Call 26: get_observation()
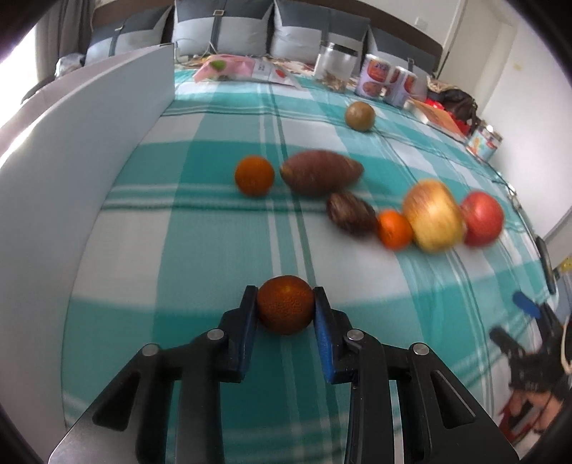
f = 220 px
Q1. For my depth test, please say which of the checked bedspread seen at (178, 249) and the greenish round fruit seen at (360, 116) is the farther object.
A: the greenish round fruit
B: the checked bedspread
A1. A

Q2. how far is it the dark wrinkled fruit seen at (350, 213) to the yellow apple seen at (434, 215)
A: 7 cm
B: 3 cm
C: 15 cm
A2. A

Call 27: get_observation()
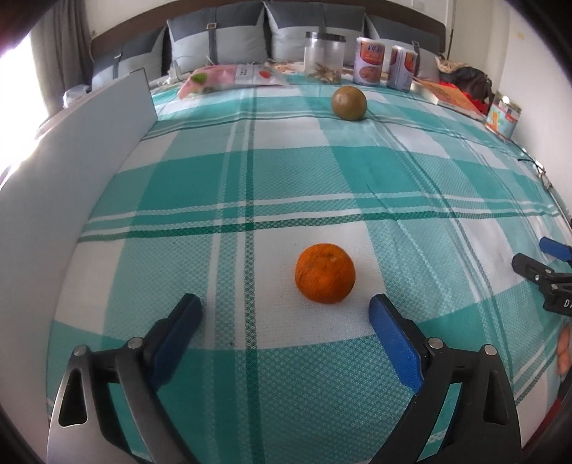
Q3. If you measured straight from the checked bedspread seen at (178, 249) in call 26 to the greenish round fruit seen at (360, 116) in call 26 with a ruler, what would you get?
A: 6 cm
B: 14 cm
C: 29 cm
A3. C

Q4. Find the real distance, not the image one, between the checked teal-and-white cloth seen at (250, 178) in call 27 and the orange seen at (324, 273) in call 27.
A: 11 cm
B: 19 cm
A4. A

